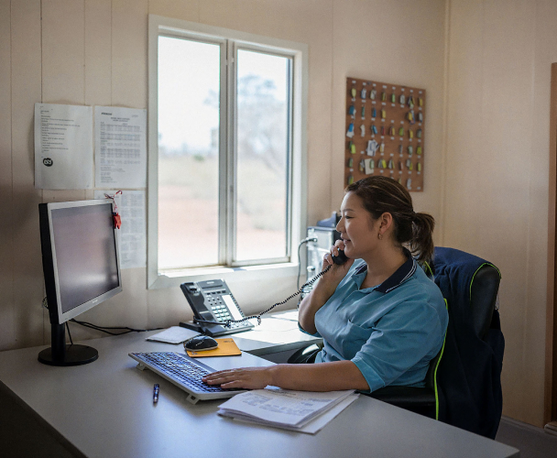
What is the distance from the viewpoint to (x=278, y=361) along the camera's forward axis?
235 centimetres

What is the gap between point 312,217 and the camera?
287 cm

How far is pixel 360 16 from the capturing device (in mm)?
2988

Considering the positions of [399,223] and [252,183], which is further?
[252,183]

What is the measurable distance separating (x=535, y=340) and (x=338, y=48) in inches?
77.6

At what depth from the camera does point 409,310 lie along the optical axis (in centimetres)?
159

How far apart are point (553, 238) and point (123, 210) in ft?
7.28

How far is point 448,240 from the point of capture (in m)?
3.38

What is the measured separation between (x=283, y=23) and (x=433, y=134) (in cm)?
128

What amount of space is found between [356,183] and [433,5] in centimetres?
207

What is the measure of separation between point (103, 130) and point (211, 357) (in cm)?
107

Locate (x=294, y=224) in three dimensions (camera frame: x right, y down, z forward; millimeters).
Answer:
(88, -23, 2842)

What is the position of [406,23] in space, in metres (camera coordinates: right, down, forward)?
(0.79, -1.27, 3.19)

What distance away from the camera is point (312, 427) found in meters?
1.27

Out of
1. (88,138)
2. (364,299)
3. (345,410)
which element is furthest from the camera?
(88,138)

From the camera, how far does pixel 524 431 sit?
287 cm

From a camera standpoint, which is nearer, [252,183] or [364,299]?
[364,299]

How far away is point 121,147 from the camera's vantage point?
88.4 inches

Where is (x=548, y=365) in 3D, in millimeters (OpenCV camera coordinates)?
(1460, 736, 2799)

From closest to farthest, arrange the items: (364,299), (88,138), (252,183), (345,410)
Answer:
(345,410)
(364,299)
(88,138)
(252,183)

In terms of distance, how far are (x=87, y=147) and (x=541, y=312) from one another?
2486 millimetres

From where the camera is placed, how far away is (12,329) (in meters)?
2.04

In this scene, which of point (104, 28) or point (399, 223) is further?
point (104, 28)
